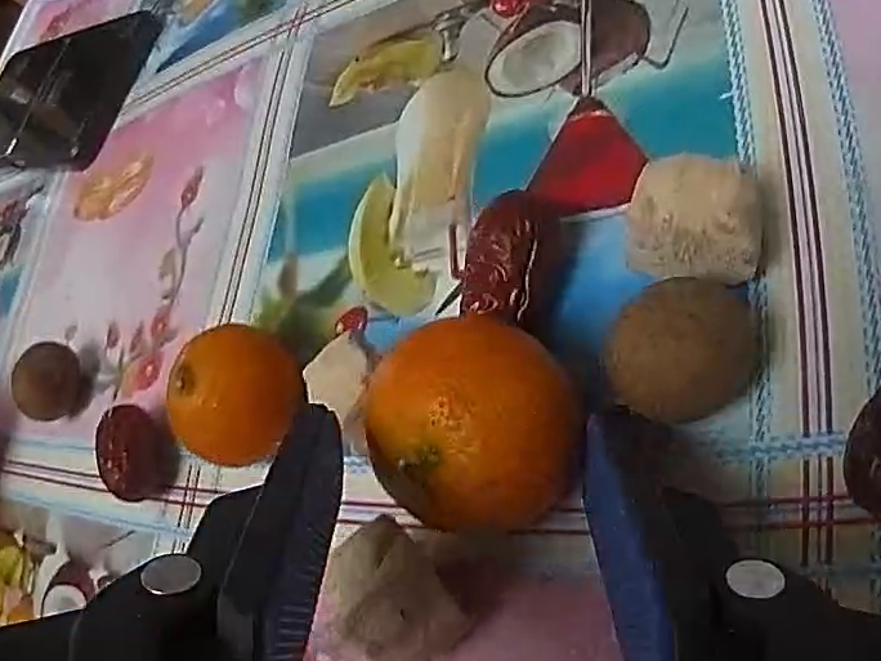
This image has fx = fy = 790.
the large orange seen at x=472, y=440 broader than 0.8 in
yes

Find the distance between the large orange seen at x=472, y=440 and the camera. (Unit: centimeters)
11.3

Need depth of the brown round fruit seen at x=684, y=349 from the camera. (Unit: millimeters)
113

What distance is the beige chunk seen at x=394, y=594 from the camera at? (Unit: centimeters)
11.5

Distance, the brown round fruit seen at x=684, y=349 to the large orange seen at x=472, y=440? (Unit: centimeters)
3.4

